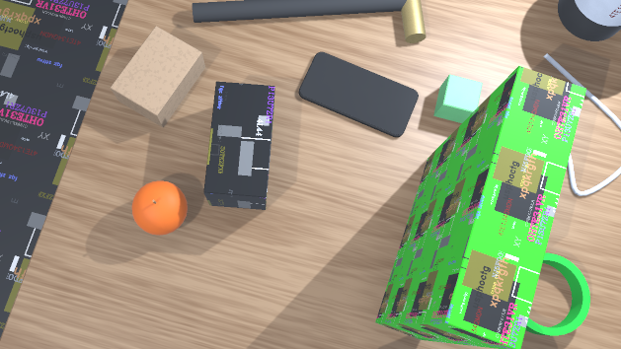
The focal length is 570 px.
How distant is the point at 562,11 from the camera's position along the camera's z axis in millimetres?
779

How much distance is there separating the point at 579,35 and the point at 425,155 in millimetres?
272

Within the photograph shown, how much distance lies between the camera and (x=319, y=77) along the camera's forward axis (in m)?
0.730

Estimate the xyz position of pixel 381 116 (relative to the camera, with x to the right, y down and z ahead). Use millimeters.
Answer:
(89, -73, 723)

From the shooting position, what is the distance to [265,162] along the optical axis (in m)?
0.629

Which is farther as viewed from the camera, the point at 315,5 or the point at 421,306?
the point at 315,5

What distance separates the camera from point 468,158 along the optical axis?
51.8 centimetres

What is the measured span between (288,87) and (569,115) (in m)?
0.364

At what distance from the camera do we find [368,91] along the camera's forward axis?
0.730 meters

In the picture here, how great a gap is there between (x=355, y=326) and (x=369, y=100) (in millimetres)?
280

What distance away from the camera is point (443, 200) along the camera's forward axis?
0.552 m

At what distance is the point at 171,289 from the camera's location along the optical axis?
0.656 meters

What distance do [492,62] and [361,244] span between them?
0.989ft

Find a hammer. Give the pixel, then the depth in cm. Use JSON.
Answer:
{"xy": [330, 5], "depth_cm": 74.0}

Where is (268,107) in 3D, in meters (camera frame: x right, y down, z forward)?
(-0.049, -0.076, 0.645)

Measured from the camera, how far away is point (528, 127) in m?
0.453

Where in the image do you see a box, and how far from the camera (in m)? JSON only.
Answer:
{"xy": [159, 76], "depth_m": 0.675}
